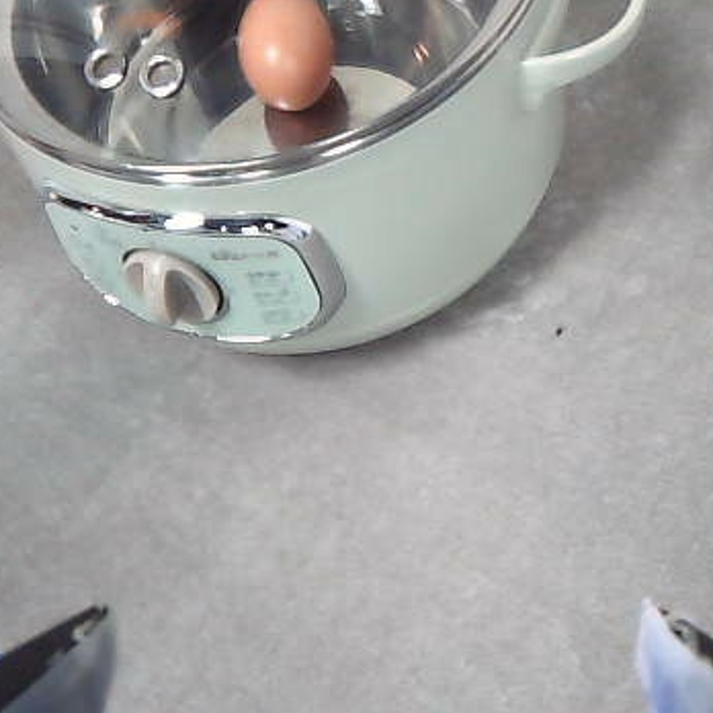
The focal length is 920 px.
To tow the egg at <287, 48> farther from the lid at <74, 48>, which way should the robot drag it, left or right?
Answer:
Right.
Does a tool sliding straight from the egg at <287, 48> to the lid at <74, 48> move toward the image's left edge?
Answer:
Yes.
